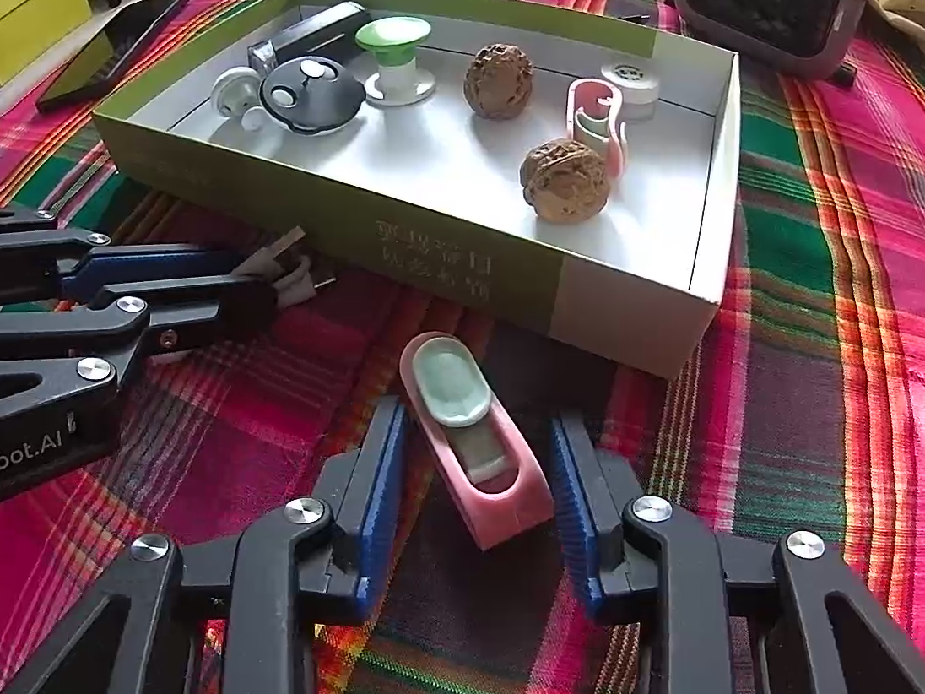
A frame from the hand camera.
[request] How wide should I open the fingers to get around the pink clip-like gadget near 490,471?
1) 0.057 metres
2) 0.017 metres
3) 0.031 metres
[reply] 2)
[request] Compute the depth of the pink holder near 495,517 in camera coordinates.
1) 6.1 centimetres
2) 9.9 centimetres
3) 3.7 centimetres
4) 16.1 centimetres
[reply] 2)
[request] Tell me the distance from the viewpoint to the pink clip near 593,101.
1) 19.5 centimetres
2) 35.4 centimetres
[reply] 1)
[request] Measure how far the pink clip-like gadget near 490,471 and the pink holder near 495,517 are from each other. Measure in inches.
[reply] 0.4 inches
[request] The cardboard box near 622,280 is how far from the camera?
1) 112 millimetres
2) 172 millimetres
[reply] 1)
